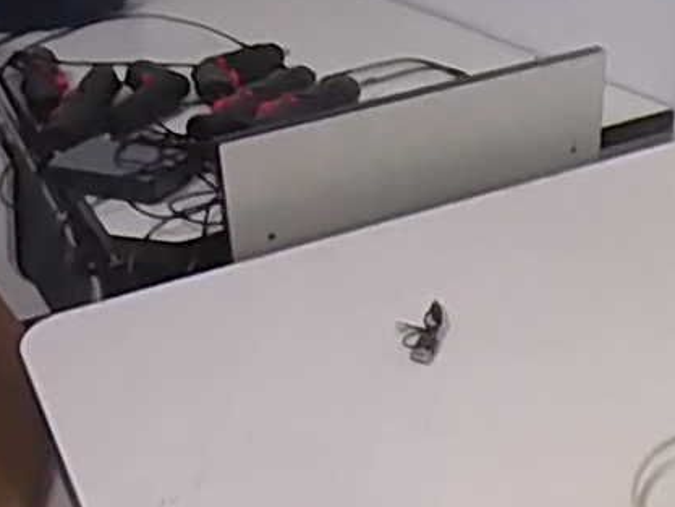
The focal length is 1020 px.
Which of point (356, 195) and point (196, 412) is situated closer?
point (196, 412)

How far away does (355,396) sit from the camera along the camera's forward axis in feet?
2.14

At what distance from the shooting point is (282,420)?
642mm

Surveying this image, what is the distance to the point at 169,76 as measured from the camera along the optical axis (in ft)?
3.68

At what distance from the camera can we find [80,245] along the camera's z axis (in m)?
1.04

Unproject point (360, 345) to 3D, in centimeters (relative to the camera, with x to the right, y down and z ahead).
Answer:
(1.5, 6.2, 69.3)

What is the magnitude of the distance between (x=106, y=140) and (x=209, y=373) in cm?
40.7

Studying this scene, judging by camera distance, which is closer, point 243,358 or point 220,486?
point 220,486

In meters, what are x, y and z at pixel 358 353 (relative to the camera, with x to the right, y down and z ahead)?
(0.014, 0.067, 0.687)

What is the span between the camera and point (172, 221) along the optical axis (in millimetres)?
874

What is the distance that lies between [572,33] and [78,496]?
4.691ft

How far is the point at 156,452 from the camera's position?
0.61m

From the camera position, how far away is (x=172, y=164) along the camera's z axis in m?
0.92

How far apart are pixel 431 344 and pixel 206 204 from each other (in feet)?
0.97

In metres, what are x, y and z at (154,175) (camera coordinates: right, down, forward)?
(-0.163, -0.069, 0.901)

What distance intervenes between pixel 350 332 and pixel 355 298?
0.04m

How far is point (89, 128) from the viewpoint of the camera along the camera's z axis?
1.06m

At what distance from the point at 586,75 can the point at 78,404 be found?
22.55 inches

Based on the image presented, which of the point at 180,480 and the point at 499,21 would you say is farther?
the point at 499,21

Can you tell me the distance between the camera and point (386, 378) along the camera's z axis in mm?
664

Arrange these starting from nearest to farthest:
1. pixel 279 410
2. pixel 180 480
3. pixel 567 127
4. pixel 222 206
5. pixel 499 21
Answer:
pixel 180 480, pixel 279 410, pixel 222 206, pixel 567 127, pixel 499 21

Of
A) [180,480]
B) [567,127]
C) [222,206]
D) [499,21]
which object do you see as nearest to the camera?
[180,480]

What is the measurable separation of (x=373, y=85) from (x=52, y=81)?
365 mm
